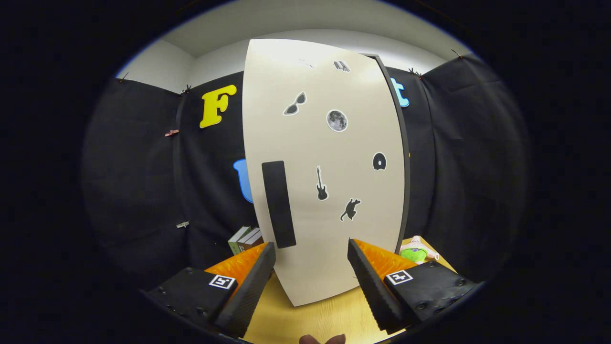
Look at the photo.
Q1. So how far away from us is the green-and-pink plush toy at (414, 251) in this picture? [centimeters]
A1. Its depth is about 47.7 centimeters.

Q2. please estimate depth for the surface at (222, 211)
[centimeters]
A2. The depth is 74.6 centimeters.

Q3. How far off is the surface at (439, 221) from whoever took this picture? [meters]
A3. Close to 0.750 meters.

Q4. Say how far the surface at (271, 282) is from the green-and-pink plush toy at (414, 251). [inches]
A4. 24.0 inches

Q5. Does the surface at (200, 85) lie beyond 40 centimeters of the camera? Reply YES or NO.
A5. YES.

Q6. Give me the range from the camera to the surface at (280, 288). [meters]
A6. Close to 0.455 meters.

